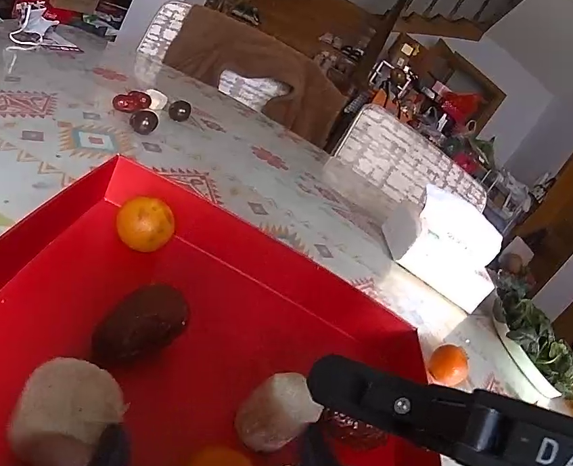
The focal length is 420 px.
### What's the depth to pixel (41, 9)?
57.1 cm.

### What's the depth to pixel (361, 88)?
270.8 cm.

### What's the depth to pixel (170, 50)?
85.7 cm.

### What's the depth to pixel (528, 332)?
49.1 cm.

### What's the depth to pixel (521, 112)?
434.8 cm.

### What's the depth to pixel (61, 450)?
9.8 cm.

